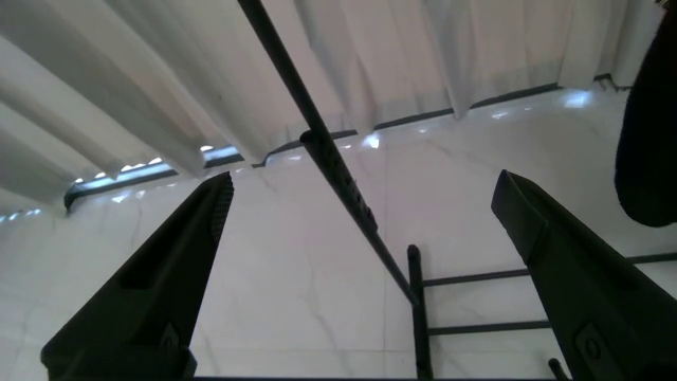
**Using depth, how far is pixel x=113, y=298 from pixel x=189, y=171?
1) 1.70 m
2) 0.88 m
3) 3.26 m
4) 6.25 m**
1)

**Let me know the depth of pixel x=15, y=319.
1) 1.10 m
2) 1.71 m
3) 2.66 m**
2)

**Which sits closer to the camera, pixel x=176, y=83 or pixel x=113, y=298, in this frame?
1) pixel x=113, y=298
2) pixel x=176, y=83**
1)

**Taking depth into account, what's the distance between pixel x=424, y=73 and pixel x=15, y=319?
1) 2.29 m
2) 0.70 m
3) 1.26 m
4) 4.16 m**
1)

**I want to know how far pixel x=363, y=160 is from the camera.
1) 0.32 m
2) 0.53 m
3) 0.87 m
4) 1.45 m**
4)

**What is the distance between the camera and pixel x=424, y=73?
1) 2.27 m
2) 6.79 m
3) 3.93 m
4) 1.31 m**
4)

